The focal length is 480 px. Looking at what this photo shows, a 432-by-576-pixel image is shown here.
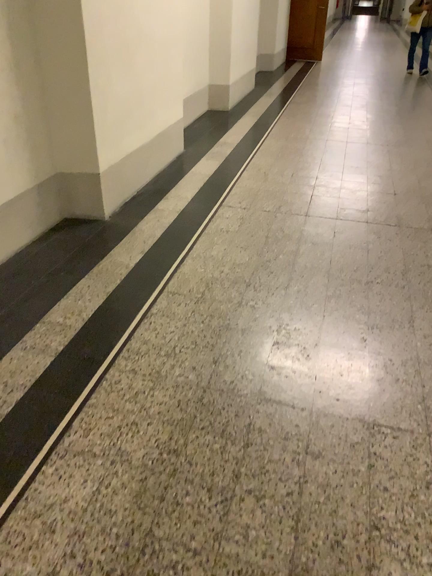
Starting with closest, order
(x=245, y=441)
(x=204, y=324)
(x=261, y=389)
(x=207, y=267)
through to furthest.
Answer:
(x=245, y=441) → (x=261, y=389) → (x=204, y=324) → (x=207, y=267)

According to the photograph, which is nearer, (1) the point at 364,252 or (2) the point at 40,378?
(2) the point at 40,378

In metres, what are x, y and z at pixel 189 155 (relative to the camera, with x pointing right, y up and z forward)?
(-0.24, 1.16, 4.38)

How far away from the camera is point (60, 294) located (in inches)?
92.7

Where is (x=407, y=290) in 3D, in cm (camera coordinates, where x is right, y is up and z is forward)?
(100, -4, 248)

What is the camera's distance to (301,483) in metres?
1.49

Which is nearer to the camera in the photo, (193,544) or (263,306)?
(193,544)

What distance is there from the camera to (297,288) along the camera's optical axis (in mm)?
2467

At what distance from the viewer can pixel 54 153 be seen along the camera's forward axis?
2904mm

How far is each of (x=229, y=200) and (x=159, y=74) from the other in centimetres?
123

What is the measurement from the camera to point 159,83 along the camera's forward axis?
383 centimetres

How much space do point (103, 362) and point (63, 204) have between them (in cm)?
148

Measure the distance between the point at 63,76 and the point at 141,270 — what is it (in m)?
1.19

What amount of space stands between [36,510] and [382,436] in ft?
3.74

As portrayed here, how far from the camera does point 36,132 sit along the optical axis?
2.74m

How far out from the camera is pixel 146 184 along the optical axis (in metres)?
3.74

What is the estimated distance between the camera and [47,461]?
152 cm

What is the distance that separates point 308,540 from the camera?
134cm

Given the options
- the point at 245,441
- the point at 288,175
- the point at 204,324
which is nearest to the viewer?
the point at 245,441

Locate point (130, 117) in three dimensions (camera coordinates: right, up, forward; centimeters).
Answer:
(-59, 114, 331)

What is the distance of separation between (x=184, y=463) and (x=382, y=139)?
4.43 meters

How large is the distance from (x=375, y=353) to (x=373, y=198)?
6.20ft

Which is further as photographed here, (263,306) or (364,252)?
(364,252)
